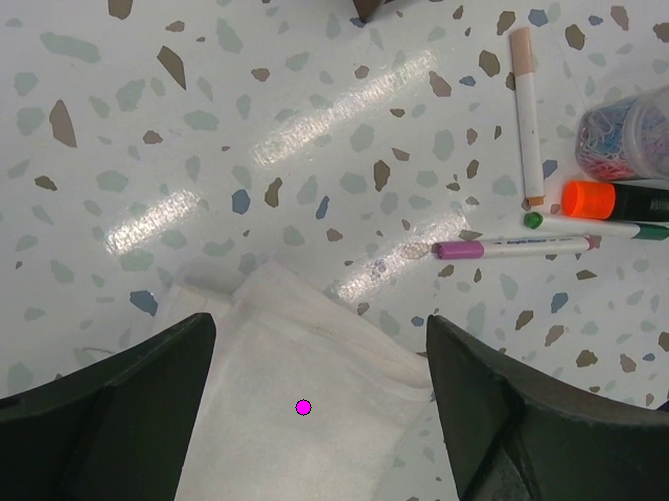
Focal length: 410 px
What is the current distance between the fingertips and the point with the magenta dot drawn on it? About 13.2 centimeters.
